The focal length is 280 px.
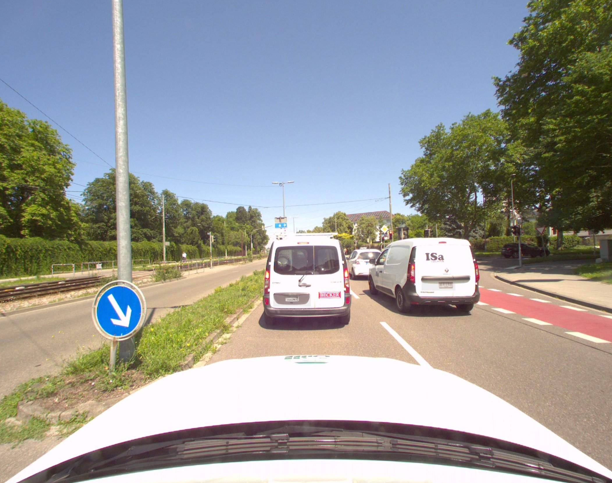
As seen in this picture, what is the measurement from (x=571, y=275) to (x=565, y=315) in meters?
8.71

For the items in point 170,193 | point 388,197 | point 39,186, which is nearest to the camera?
point 39,186

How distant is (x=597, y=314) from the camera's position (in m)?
6.19

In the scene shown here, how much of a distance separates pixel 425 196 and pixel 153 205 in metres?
44.8

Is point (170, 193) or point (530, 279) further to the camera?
point (170, 193)

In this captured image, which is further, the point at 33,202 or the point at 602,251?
the point at 33,202

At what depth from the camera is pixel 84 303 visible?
9.35m

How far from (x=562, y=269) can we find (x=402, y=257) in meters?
14.7

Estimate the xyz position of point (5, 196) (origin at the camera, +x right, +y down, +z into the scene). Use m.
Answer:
(-26.72, -3.89, 24.83)

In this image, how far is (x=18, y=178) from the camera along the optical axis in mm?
22911

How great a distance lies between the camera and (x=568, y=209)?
1750 centimetres

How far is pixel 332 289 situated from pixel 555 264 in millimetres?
21482

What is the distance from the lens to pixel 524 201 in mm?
40506

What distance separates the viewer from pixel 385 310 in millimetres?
6946

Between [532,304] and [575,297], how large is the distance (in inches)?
58.4

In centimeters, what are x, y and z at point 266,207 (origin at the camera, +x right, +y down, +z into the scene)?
(-432, -354, 3041)

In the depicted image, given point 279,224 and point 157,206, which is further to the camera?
point 157,206

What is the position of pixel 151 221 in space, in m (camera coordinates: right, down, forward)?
(-25.33, -3.26, 45.69)

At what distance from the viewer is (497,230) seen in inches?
2797

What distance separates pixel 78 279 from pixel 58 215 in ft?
31.3

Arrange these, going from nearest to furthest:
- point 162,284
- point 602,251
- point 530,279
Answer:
point 530,279 < point 162,284 < point 602,251

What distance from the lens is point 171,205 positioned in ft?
145

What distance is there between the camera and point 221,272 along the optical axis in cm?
2252
